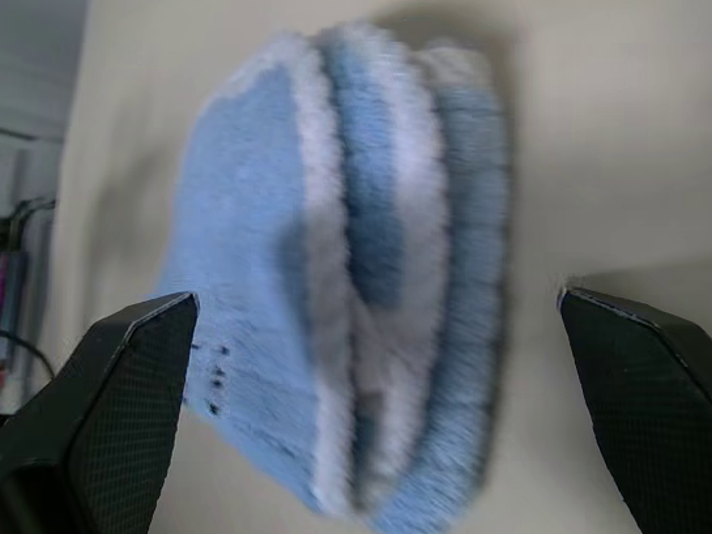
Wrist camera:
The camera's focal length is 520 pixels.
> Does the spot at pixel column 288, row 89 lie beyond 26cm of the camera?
nope
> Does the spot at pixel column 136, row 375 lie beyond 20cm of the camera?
nope
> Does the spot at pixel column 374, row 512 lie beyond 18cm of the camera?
nope
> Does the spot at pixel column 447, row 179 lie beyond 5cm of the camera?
yep
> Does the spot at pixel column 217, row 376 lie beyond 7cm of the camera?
yep
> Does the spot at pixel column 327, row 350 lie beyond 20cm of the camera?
nope
